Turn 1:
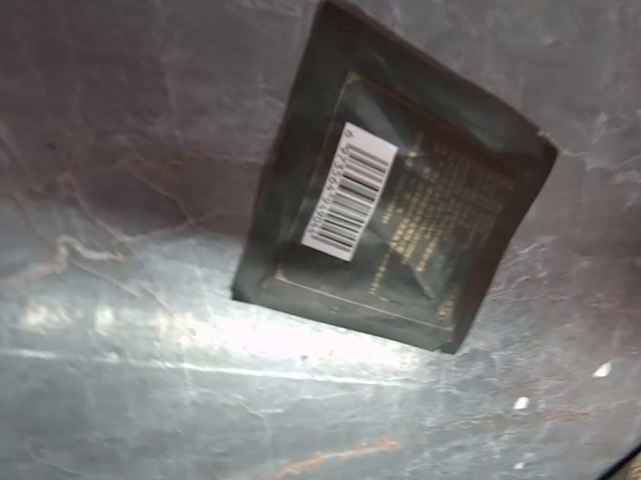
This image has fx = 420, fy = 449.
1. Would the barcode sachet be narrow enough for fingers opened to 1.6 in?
Yes.
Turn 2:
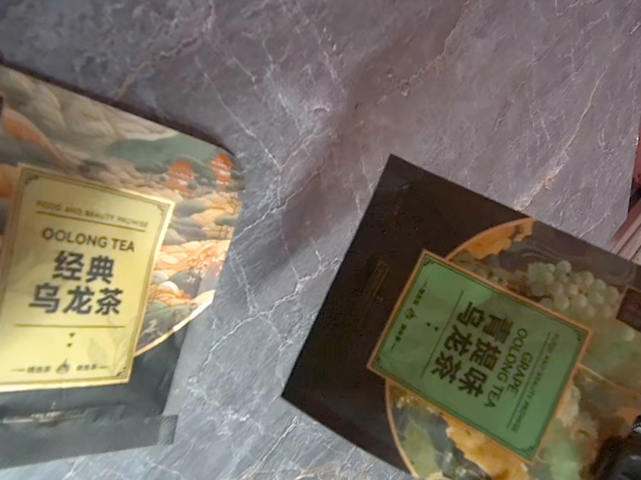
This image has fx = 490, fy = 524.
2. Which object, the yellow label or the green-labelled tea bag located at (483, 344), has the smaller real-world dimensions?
yellow label
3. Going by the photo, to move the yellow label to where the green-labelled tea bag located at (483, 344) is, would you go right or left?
right
